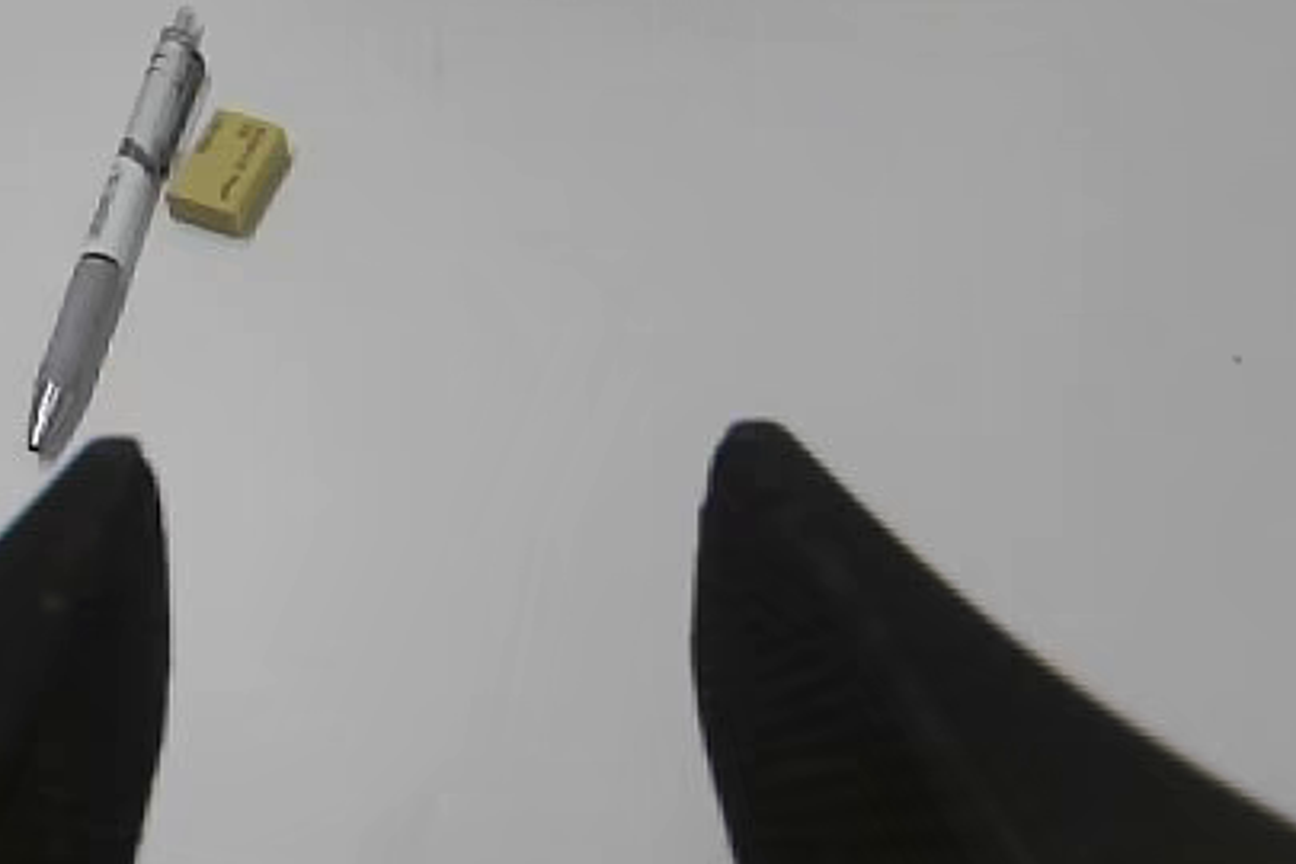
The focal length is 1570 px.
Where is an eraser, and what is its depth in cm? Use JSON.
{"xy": [228, 171], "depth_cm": 41.1}
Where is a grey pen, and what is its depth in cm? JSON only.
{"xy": [123, 222], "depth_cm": 40.4}
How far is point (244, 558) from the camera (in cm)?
35.7
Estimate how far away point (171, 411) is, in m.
0.380
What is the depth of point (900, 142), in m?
0.429
